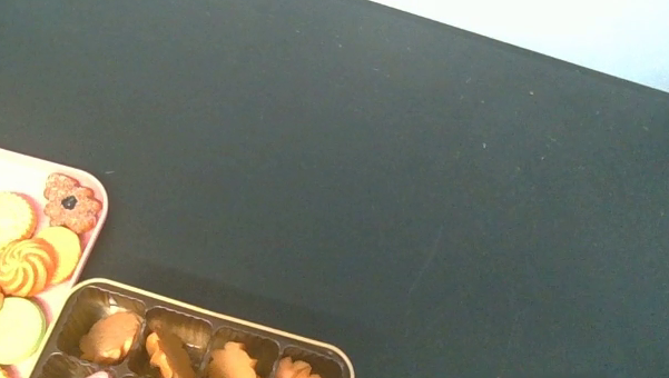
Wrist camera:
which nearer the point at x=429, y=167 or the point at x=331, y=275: point at x=331, y=275
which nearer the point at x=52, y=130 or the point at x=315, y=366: point at x=315, y=366
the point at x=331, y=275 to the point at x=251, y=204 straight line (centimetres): 9
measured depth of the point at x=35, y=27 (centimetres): 43
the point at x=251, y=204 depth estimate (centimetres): 39
